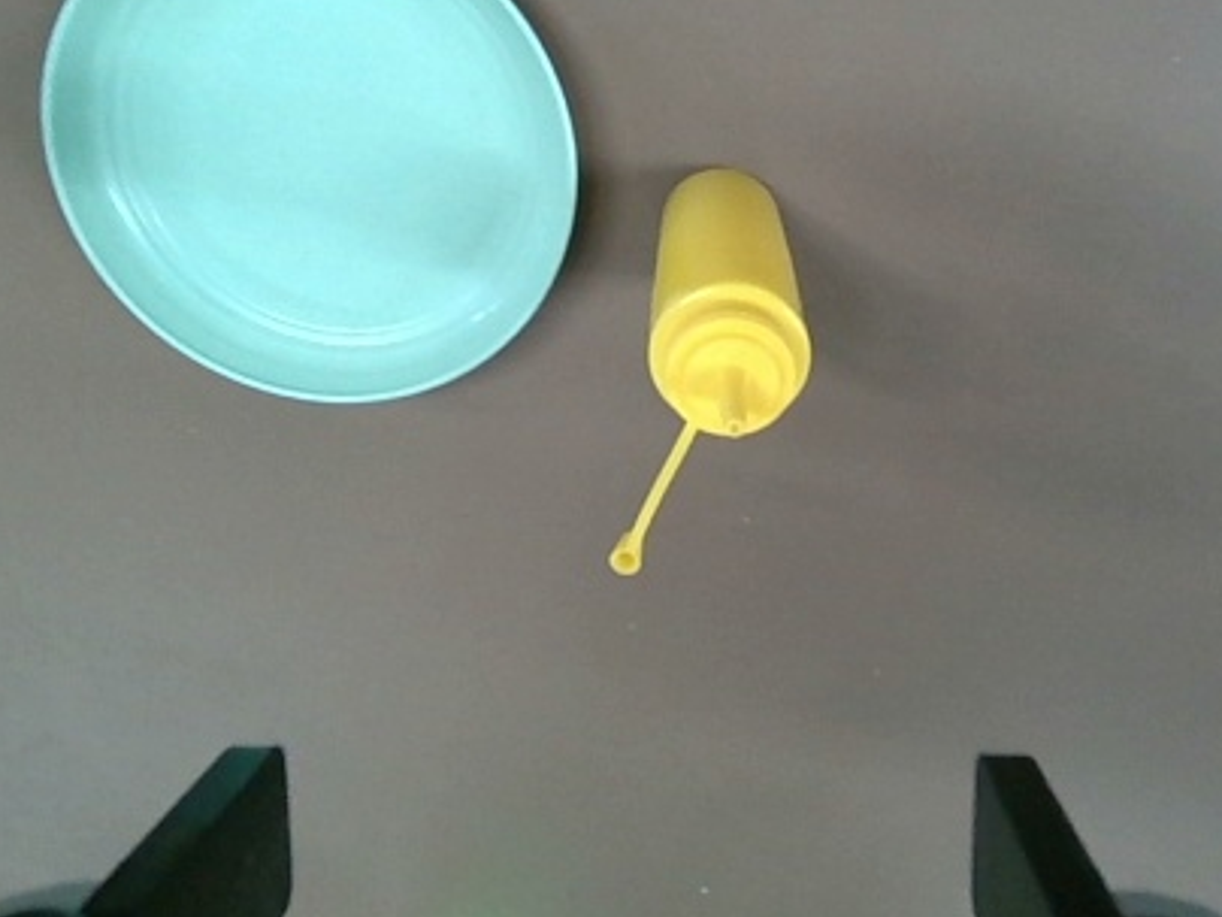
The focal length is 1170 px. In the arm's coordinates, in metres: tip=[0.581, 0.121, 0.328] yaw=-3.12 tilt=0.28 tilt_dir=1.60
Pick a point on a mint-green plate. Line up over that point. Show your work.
Mint-green plate: at (310, 143)
Going straight down, the gripper lands at: (673, 265)
Gap right in the picture ≈ -0.144 m
Gap up in the picture ≈ 0.019 m
Picture right, in the arm's axes = (cos(yaw), sin(yaw)) = (cos(-3.12), sin(-3.12)) = (-1.000, -0.022)
Picture up, in the arm's axes = (-sin(yaw), cos(yaw)) = (0.022, -1.000)
Move = gap right × picture right + gap up × picture up = -0.144 × (-1.000, -0.022) + 0.019 × (0.022, -1.000) = (0.144, -0.016) m
Target = tip + move = (0.581, 0.121) + (0.144, -0.016) = (0.725, 0.105) m
Distance to move = √(0.144² + (-0.016)²) = 0.145 m
Lined up to begin with (within 0.02 m)? 0.145 ≥ 0.02, so no
